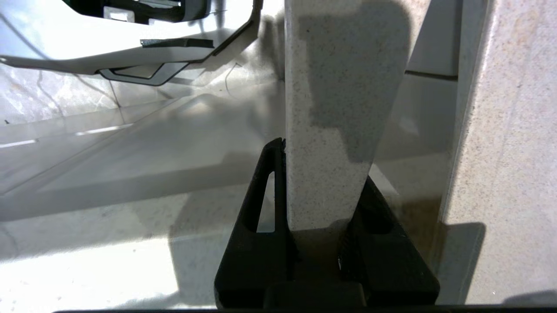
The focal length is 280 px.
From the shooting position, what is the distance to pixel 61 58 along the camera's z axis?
0.614 m

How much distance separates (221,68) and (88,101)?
1.358 ft

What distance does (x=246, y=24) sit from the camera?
2.020 ft

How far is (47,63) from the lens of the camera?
623 millimetres

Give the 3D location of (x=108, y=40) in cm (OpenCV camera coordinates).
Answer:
(-37.1, -25.6, 59.6)

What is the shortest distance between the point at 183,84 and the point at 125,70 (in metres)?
0.238

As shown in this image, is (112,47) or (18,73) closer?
(112,47)

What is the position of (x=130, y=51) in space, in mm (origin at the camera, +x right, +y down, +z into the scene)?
(-324, -231, 598)

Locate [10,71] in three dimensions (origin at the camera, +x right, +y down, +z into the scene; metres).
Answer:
(-0.771, -0.250, 0.789)

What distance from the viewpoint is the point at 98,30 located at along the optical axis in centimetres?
59.5

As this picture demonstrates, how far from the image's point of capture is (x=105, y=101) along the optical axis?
2.782 feet

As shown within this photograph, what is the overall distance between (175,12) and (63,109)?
1.656 ft

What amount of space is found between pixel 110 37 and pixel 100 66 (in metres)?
0.073

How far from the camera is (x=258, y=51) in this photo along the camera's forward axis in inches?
33.77

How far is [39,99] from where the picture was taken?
817mm

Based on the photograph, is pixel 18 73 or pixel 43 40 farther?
pixel 18 73

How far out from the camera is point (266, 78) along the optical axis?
2.904 ft

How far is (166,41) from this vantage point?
1.970ft

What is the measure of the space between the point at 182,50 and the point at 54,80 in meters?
0.491

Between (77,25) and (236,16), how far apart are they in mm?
344
